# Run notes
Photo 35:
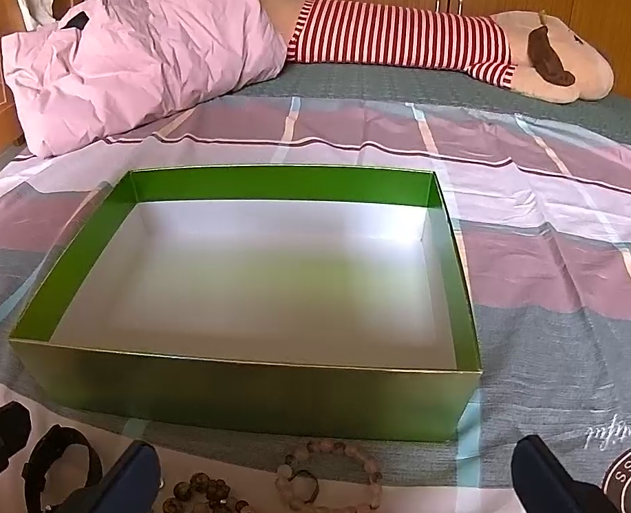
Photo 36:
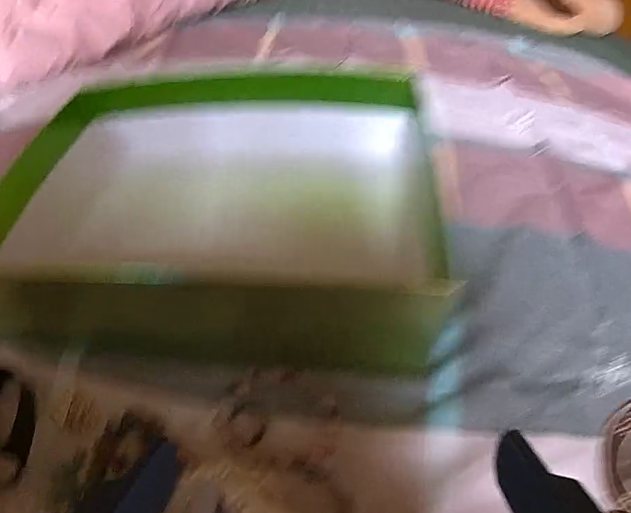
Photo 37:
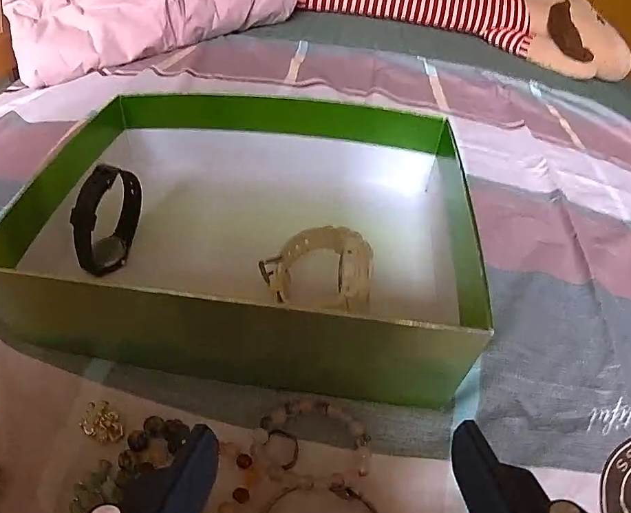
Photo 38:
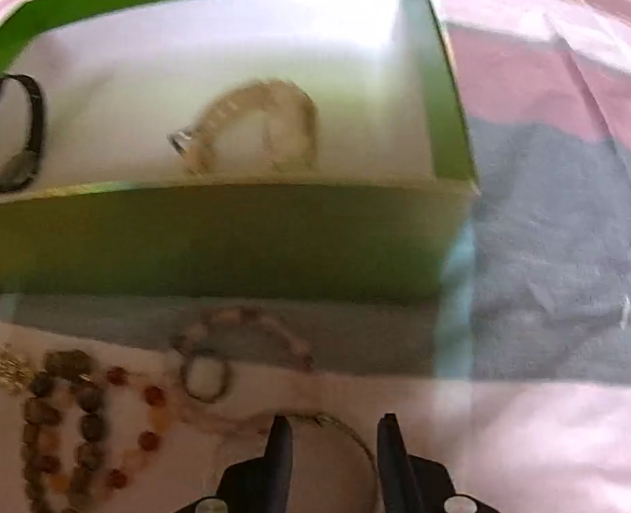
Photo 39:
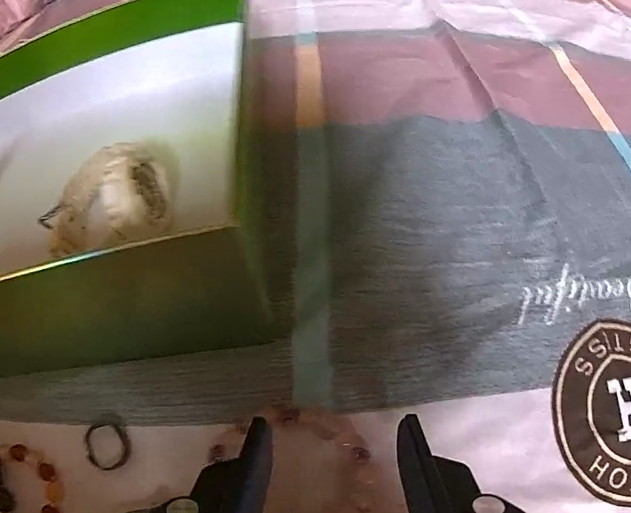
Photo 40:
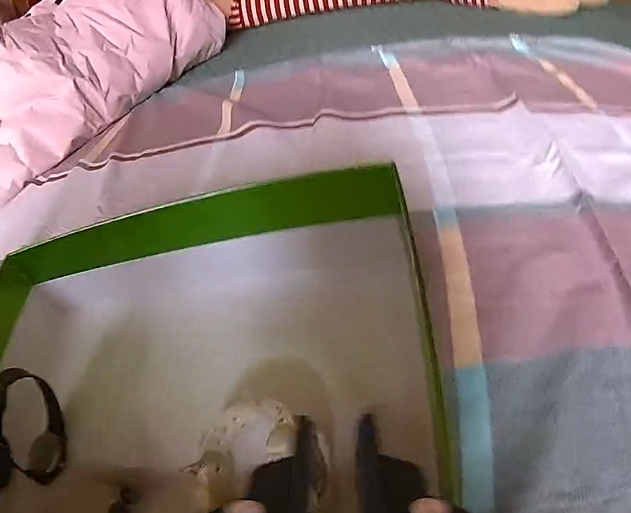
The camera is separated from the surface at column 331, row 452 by 0.185 m.
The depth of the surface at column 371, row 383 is 0.206 m.
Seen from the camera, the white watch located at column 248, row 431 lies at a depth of 0.187 m.
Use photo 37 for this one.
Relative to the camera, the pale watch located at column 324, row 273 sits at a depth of 0.283 m.
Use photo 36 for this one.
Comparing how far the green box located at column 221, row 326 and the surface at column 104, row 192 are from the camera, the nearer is the green box located at column 221, row 326.
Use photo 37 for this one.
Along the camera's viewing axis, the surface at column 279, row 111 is 0.324 m out.
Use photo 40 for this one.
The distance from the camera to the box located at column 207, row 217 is 0.237 m.
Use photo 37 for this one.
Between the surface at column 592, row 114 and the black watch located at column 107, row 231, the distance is 0.711 m.
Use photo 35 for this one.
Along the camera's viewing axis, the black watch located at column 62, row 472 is 0.213 m out.
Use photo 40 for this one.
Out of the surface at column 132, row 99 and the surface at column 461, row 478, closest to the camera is the surface at column 461, row 478.
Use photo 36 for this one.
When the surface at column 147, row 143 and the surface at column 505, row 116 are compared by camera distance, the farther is the surface at column 505, row 116.
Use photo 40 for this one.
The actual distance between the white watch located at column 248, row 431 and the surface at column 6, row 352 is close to 0.196 m.
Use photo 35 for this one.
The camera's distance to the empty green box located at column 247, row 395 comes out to 0.213 m.
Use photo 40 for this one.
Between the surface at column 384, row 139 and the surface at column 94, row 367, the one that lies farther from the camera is the surface at column 384, row 139.
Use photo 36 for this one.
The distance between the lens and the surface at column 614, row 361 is 0.208 m.
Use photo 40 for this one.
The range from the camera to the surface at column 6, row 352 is 0.236 m.
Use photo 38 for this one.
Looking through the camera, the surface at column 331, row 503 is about 0.129 m away.
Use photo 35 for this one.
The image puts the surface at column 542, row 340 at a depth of 0.289 m.
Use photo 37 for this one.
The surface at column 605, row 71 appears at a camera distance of 0.772 m.
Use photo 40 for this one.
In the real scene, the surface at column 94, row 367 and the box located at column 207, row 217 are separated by 0.131 m, point to point.
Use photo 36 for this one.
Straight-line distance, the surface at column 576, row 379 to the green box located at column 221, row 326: 0.196 m.
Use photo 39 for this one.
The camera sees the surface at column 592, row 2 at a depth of 0.380 m.
